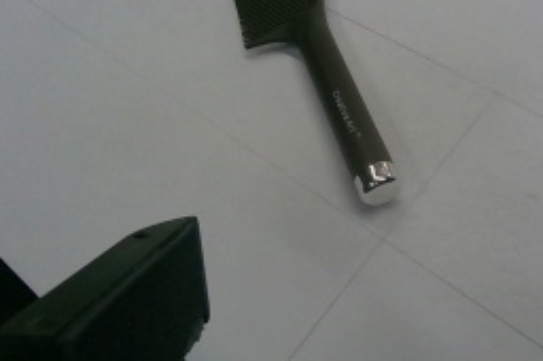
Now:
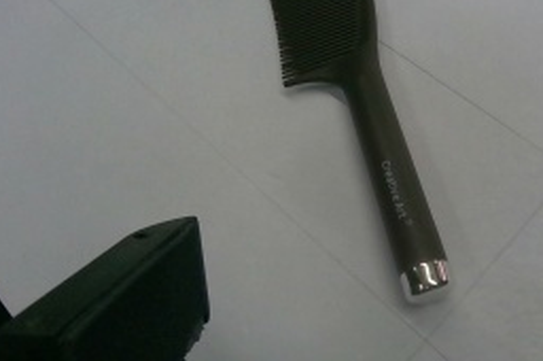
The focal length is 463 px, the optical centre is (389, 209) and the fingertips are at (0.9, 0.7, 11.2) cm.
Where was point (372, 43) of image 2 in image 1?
[319, 6]
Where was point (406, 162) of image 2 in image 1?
[354, 94]
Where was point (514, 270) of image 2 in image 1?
[455, 175]
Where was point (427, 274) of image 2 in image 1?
[374, 173]
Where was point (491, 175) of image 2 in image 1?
[429, 103]
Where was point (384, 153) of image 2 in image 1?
[334, 87]
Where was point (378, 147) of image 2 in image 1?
[329, 82]
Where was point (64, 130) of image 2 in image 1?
[49, 106]
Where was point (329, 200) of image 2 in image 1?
[291, 137]
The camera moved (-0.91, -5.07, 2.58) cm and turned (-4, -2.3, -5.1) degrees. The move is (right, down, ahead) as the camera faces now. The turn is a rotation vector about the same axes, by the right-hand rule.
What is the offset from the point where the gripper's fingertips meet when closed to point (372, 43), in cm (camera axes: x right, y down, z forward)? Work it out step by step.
In image 1: (319, 6)
Lens distortion: small
With the camera's turn undone = (319, 6) rotated by (4, 2.3, 5.1) degrees = (356, -38)
Disparity in y = -38 - 43 = -81 px
Pixels from centre = -38 - 209 = -247 px
Depth = (focal length * move down - pixels from centre * move ahead) / disparity = (463 * (-5.07) - (-247) * 2.58) / (-81) = (-2347.41 - (-637.26)) / (-81) = -1710.15 / (-81) = 21.1 cm
Right of the camera = (x - centre x) * depth / focal length = (372 - 389) * 21.1 / 463 = -0.8 cm
Down from the camera = (y - centre y) * depth / focal length = (43 - 209) * 21.1 / 463 = -7.6 cm
From the fingertips = (right, down, depth) - fingertips = (-0.8, -7.6, 21.1) - (0.9, 0.7, 11.2) = (-1.7, -8.3, 9.9) cm
Between the fingers? no
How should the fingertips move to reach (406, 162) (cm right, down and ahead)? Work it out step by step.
In image 1: (354, 94)
Lens distortion: small
With the camera's turn undone = (354, 94) rotated by (4, 2.3, 5.1) degrees = (384, 57)
Disparity in y = 57 - 162 = -105 px
Pixels from centre = 57 - 209 = -152 px
Depth = (focal length * move down - pixels from centre * move ahead) / disparity = (463 * (-5.07) - (-152) * 2.58) / (-105) = (-2347.41 - (-392.16)) / (-105) = -1955.25 / (-105) = 18.6 cm
Right of the camera = (x - centre x) * depth / focal length = (406 - 389) * 18.6 / 463 = 0.7 cm
Down from the camera = (y - centre y) * depth / focal length = (162 - 209) * 18.6 / 463 = -1.9 cm
From the fingertips = (right, down, depth) - fingertips = (0.7, -1.9, 18.6) - (0.9, 0.7, 11.2) = (-0.2, -2.6, 7.4) cm
Between the fingers? no
